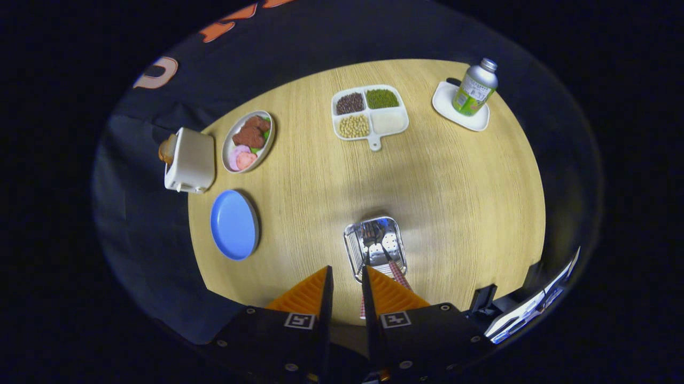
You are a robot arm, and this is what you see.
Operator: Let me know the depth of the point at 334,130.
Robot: 34.1 centimetres.
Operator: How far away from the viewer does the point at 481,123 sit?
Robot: 25.7 centimetres.
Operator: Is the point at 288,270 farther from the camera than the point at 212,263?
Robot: No.
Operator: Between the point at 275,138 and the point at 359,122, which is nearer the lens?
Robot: The point at 359,122.
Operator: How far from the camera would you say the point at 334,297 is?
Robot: 33.4 centimetres.
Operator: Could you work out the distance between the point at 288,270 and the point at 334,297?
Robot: 12.8 centimetres.
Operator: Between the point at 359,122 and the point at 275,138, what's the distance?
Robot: 21.9 centimetres.
